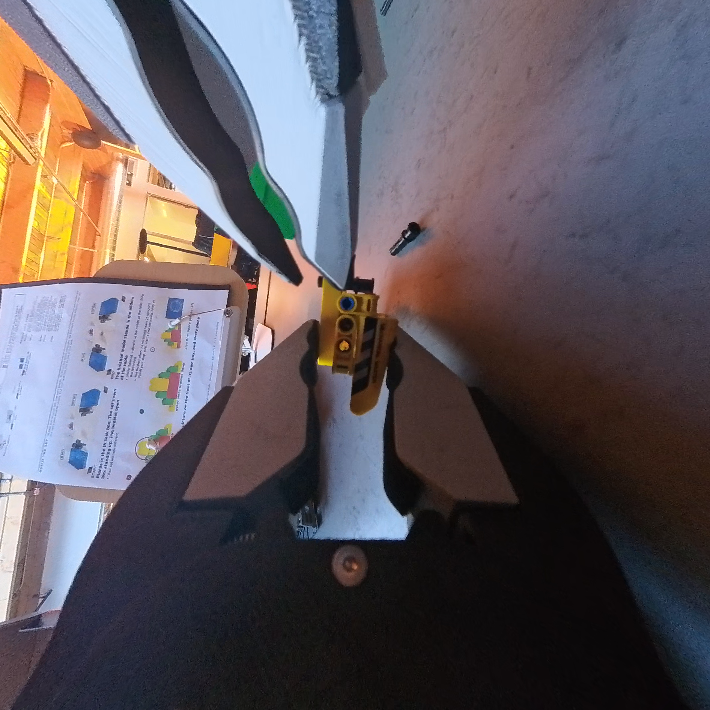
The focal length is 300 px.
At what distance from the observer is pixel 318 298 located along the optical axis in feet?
0.988

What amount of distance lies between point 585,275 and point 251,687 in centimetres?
11.1

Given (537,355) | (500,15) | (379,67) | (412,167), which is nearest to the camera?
(379,67)

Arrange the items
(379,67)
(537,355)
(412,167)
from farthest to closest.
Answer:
(412,167)
(537,355)
(379,67)

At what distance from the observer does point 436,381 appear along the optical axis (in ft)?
0.317

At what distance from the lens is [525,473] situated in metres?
0.069

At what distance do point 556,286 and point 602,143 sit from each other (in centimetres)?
4.0

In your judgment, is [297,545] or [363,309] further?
[363,309]

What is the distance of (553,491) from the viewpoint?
0.065 m

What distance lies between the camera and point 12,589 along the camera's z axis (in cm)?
404.0

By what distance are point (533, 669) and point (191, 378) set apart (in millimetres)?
456

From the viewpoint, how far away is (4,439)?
440mm

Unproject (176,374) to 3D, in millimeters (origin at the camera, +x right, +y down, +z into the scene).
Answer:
(-251, 28, 422)

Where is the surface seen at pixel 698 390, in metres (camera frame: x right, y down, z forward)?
(0.071, 0.007, 0.063)

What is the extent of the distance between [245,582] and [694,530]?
87 millimetres

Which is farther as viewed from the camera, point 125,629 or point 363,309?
point 363,309

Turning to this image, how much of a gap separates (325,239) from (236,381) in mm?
53

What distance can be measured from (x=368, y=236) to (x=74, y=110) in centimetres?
750.3

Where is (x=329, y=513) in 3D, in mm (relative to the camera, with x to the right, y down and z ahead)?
(-19, 114, 218)

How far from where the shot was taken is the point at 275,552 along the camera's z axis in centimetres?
5.1

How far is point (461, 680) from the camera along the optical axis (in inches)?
1.54

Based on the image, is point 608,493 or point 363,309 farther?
point 363,309

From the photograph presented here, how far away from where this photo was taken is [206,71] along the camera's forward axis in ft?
0.282
